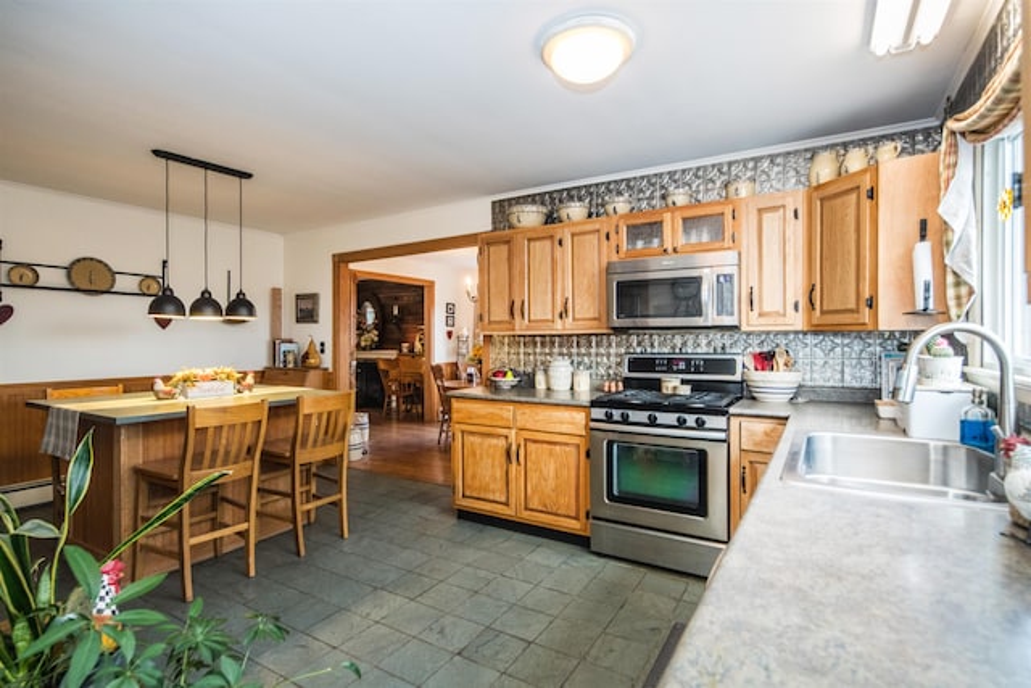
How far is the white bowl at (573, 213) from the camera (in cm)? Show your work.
Edge pixels: (557, 212), (590, 210)
Physical span ≈ 22.6 cm
Span in the image = √((590 − 557)² + (212 − 210)²) = 33 px
Focal length ≈ 510 px
Depth = focal length × physical span / span in the image = 510 × 22.6 / 33 = 349.3 cm
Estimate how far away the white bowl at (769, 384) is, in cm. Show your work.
Edge pixels: (743, 378), (802, 378)
Physical span ≈ 32.4 cm
Span in the image = 802 − 743 = 59 px
Depth = focal length × physical span / span in the image = 510 × 32.4 / 59 = 280.1 cm
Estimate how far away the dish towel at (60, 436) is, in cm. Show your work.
Edge pixels: (66, 407), (56, 457)
Physical span ≈ 27.5 cm
Span in the image = √((66 − 56)² + (457 − 407)²) = 51 px
Depth = focal length × physical span / span in the image = 510 × 27.5 / 51 = 275.0 cm
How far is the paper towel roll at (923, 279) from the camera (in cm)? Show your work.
Edge pixels: (921, 239), (924, 311)
Physical span ≈ 30.7 cm
Span in the image = √((924 − 921)² + (311 − 239)²) = 72 px
Depth = focal length × physical span / span in the image = 510 × 30.7 / 72 = 217.5 cm
